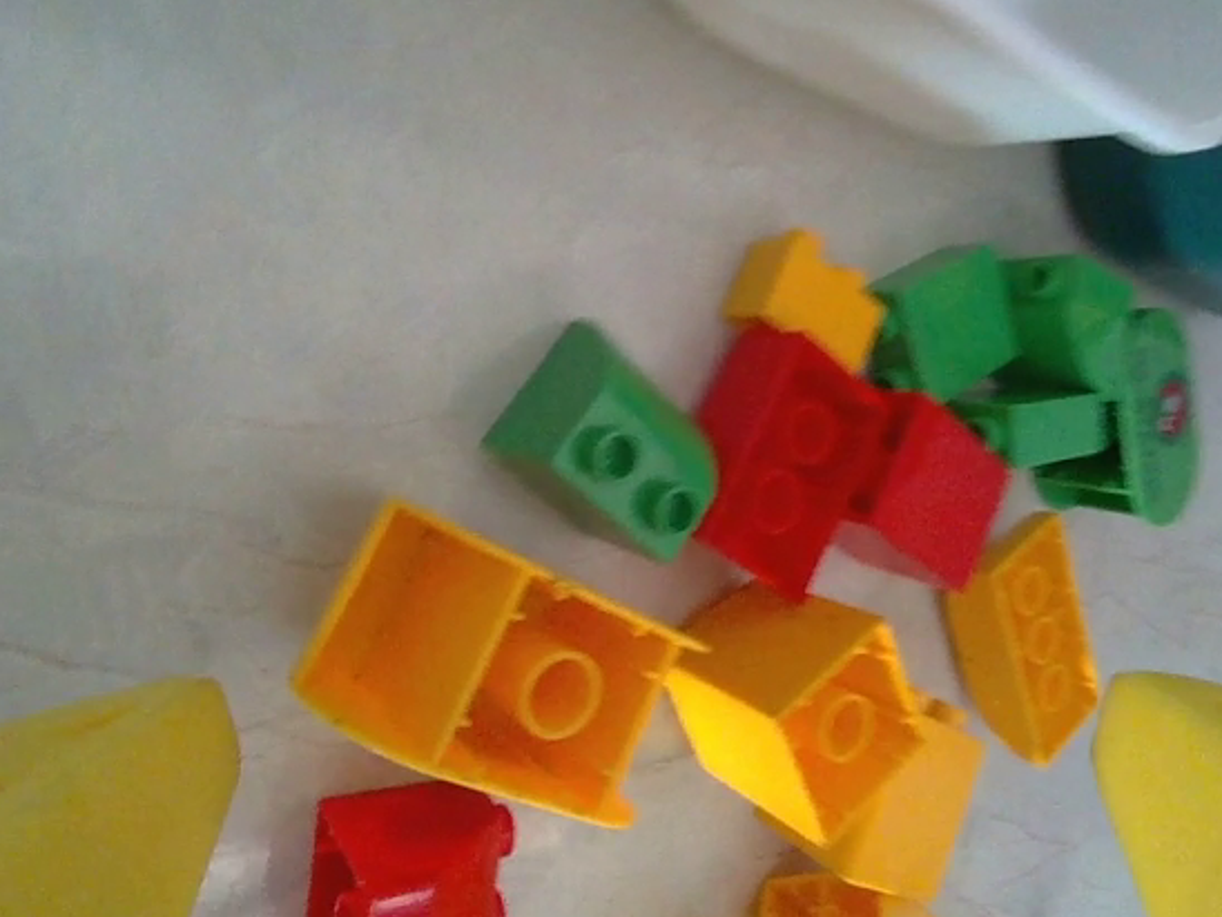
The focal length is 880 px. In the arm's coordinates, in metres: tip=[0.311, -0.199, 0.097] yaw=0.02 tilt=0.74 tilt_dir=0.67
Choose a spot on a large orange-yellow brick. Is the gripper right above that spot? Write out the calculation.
Large orange-yellow brick: pixel (491, 668)
Where the gripper would land: (501, 633)
Gap right in the image ≈ 0.002 m
Gap up in the image ≈ -0.008 m
Image right, in the arm's axes = (cos(yaw), sin(yaw)) = (cos(0.02), sin(0.02)) = (1.000, 0.020)
Image up, in the arm's axes = (-sin(yaw), cos(yaw)) = (-0.020, 1.000)
Move = gap right × image right + gap up × image up = 0.002 × (1.000, 0.020) + (-0.008) × (-0.020, 1.000) = (0.002, -0.008) m
Target = tip + move = (0.311, -0.199) + (0.002, -0.008) = (0.313, -0.207) m
Length of the move = √(0.002² + (-0.008)²) = 0.008 m
Lined up (within 0.02 m)? 0.008 < 0.02, so yes
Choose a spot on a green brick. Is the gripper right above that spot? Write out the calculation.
Green brick: pixel (603, 445)
Where the gripper would land: (501, 633)
Gap right in the image ≈ 0.022 m
Gap up in the image ≈ 0.025 m
Image right, in the arm's axes = (cos(yaw), sin(yaw)) = (cos(0.02), sin(0.02)) = (1.000, 0.020)
Image up, in the arm's axes = (-sin(yaw), cos(yaw)) = (-0.020, 1.000)
Move = gap right × image right + gap up × image up = 0.022 × (1.000, 0.020) + 0.025 × (-0.020, 1.000) = (0.021, 0.025) m
Target = tip + move = (0.311, -0.199) + (0.021, 0.025) = (0.332, -0.174) m
Length of the move = √(0.021² + 0.025²) = 0.033 m
Lined up (within 0.02 m)? 0.033 ≥ 0.02, so no
